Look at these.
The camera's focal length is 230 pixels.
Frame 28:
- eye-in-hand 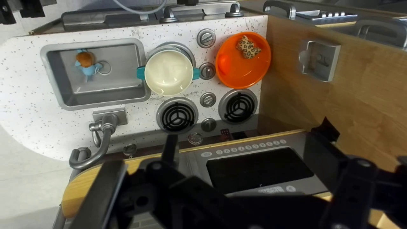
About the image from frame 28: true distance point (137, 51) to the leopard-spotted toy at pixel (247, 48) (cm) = 31.2
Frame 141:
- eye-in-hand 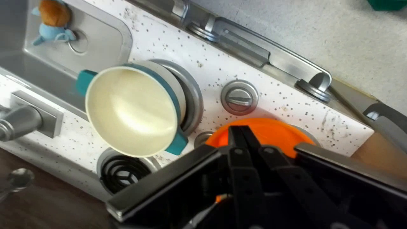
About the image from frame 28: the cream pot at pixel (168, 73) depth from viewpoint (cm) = 64.7
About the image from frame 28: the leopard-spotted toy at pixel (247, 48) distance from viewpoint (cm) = 65.5
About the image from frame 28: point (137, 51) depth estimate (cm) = 65.7
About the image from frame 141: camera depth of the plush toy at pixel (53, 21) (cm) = 39.2
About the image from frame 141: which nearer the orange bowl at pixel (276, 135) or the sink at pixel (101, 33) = orange bowl
